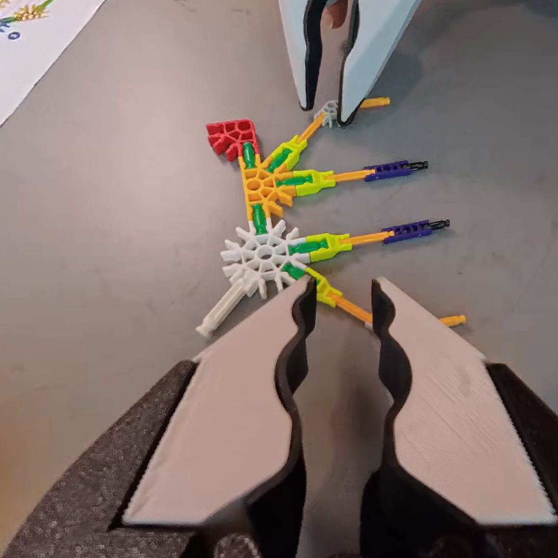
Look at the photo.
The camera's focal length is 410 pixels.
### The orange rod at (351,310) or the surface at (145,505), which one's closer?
the surface at (145,505)

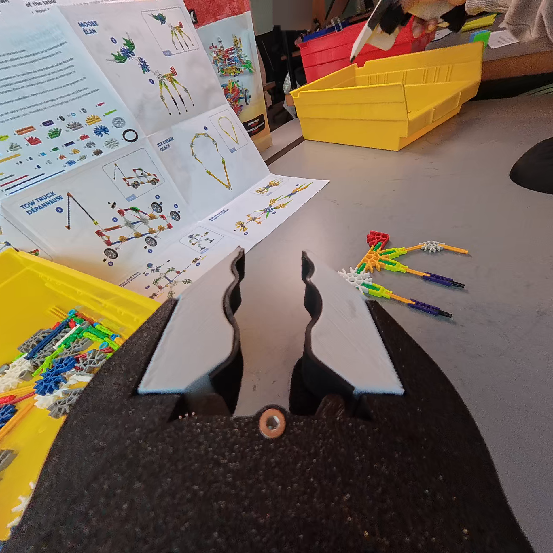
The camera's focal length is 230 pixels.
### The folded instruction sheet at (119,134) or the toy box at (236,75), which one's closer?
the folded instruction sheet

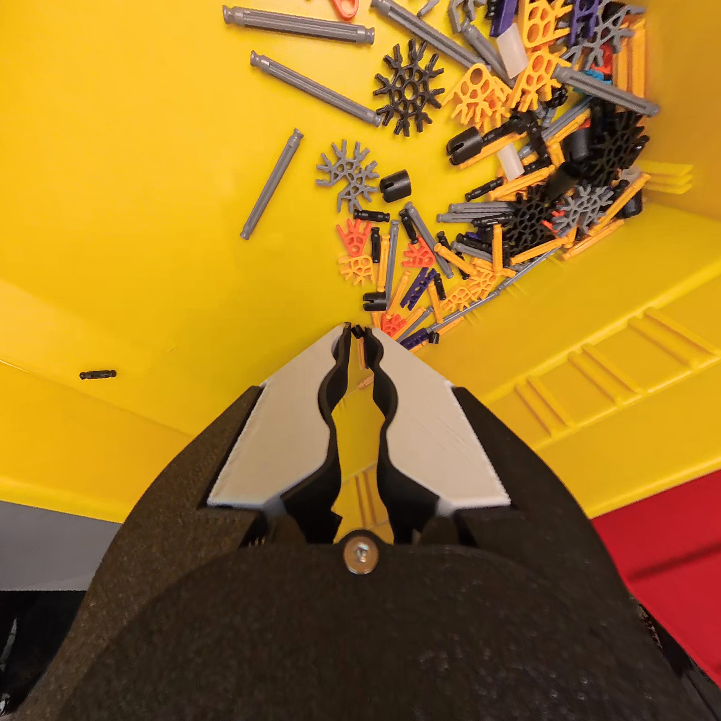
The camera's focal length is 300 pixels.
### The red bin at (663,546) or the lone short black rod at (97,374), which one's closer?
the red bin

